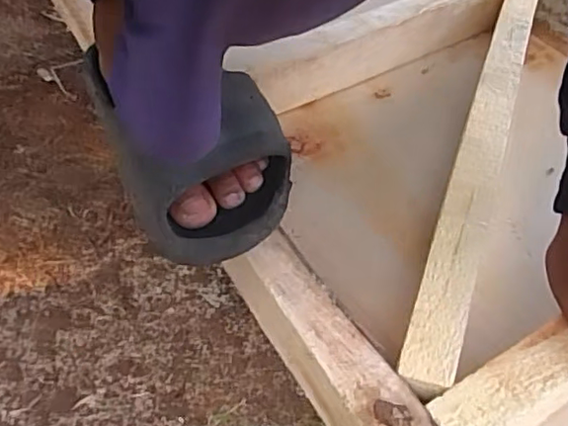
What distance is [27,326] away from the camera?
19.14 inches

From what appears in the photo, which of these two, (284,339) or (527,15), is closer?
(284,339)

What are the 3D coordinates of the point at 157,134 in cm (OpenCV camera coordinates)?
(-5.9, -3.7, 29.0)

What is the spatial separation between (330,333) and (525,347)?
11.9cm

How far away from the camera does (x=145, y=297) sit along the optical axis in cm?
50.1

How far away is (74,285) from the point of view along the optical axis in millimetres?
512

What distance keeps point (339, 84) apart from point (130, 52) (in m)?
0.361

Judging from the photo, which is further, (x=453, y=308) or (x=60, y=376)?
(x=60, y=376)

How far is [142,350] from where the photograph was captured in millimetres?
470

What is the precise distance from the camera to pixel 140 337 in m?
0.478

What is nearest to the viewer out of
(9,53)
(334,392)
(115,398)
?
(334,392)

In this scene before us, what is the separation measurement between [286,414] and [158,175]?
0.190 m

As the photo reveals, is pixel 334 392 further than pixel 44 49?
No

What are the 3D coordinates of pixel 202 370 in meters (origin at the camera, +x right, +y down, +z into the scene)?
(-0.060, 0.117, 0.457)

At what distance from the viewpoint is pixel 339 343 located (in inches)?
14.37

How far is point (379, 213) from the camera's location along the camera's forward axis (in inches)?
20.26

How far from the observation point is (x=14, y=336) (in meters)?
0.481

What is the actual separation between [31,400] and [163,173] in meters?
0.195

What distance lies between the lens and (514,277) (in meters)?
0.468

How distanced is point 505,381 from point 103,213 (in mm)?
377

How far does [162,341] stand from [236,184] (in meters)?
0.144

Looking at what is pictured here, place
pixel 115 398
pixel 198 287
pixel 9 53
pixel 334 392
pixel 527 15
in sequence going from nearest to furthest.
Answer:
pixel 334 392
pixel 115 398
pixel 198 287
pixel 527 15
pixel 9 53

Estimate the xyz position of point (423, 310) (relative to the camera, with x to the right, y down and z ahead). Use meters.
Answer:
(0.089, 0.062, 0.377)
